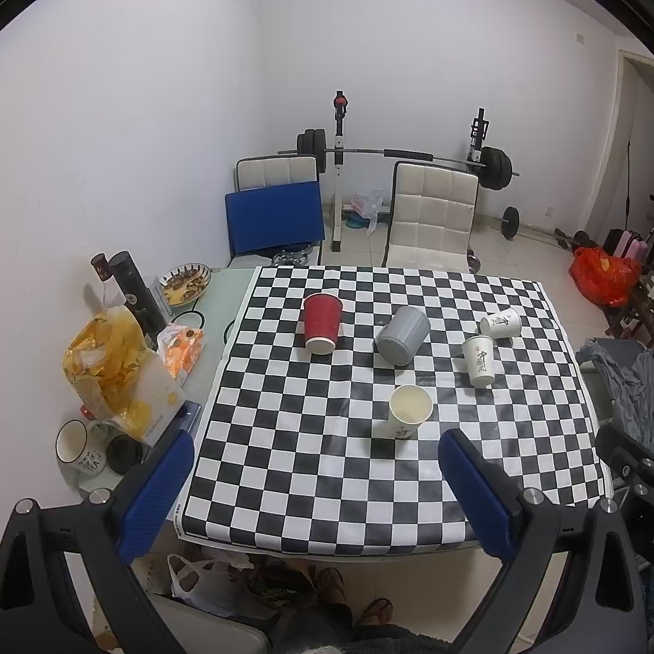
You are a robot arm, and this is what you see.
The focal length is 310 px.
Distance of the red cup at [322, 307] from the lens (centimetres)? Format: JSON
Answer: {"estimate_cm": 65.2}
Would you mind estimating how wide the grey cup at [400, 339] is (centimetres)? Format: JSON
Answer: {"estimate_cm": 8.0}
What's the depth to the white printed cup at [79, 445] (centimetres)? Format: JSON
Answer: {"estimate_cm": 46.1}
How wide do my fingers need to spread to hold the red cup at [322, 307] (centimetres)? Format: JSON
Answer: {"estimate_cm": 7.3}
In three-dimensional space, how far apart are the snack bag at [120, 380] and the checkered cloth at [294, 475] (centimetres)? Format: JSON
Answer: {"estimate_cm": 33.4}
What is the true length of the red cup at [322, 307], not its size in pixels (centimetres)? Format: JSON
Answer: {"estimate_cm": 13.3}
